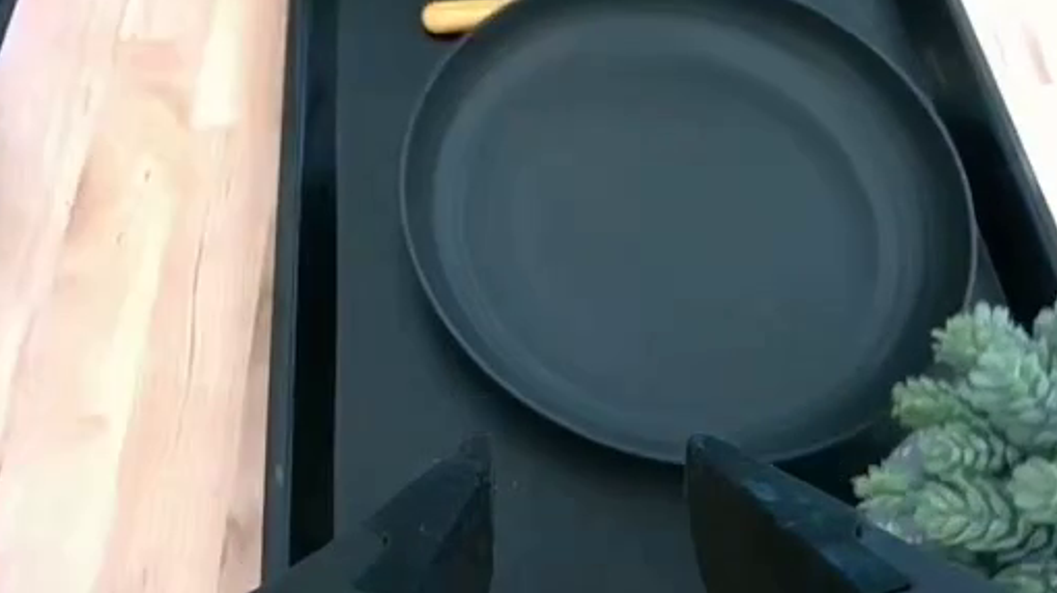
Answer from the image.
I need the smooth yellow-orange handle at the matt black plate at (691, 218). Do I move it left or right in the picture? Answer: Right.
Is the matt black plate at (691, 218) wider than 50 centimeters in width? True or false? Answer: False.
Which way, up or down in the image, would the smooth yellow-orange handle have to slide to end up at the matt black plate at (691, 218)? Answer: Down.
